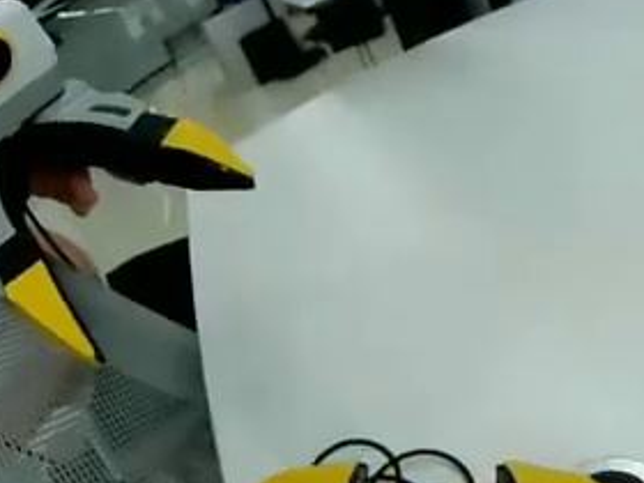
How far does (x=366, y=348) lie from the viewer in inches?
9.03

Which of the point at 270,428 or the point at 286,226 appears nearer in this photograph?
the point at 270,428

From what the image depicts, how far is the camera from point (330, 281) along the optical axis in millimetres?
281

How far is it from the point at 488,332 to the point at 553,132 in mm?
159

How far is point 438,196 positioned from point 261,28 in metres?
3.187

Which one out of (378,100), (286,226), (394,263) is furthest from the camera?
(378,100)

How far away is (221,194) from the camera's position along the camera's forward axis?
0.449m

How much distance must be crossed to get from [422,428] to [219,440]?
0.107 metres

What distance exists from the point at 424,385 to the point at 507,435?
4.5 centimetres

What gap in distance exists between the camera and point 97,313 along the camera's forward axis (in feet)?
0.906

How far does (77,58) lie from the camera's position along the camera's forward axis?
418.0cm

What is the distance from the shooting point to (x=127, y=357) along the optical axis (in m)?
0.269

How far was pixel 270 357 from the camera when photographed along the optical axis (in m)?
0.257

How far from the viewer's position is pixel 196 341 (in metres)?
0.323

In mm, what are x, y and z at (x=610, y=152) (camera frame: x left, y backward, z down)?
(-165, -243, -51)

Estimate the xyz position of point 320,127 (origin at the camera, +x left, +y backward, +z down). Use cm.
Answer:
(0.3, -46.0, -10.8)

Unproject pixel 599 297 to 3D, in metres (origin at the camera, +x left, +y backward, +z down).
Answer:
(-0.116, -0.182, 0.025)

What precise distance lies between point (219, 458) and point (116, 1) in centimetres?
501.0

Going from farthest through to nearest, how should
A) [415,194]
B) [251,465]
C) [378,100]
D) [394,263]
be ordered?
[378,100]
[415,194]
[394,263]
[251,465]

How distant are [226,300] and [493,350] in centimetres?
18.2

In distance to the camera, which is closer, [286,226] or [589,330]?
[589,330]

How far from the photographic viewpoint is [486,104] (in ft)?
1.148

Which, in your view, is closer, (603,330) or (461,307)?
(603,330)
